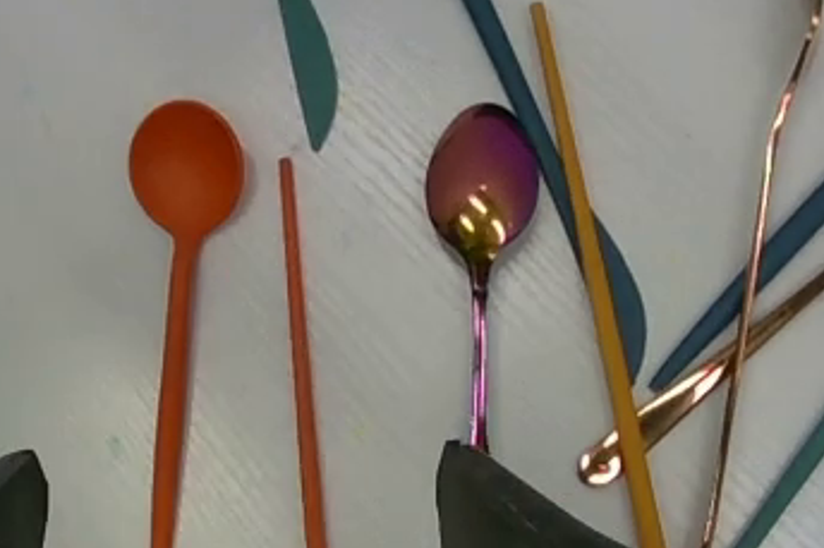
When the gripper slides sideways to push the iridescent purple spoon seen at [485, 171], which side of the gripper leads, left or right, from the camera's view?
right
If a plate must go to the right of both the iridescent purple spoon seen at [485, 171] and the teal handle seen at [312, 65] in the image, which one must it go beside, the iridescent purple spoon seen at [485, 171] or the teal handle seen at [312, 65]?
the iridescent purple spoon
